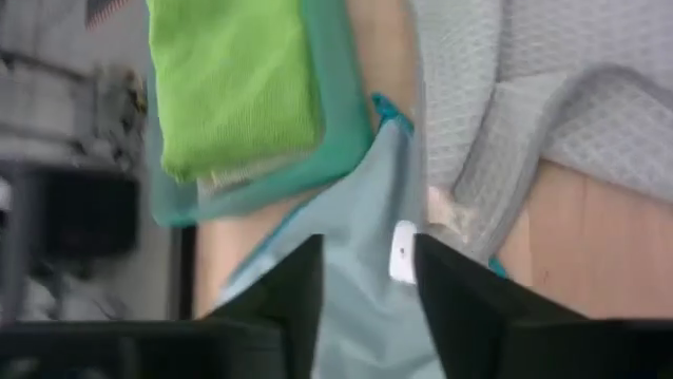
> The surface at (196,309): how much farther than the surface at (515,78)?
Close to 14.9 cm.
> Distance of the surface at (95,95) from the lens?
Its depth is about 251.3 cm.
> What depth would a depth sensor at the camera report for the surface at (531,74)?
Somewhere near 18.7 cm.
> Is the surface at (640,167) more in the foreground than the surface at (41,320)?
yes
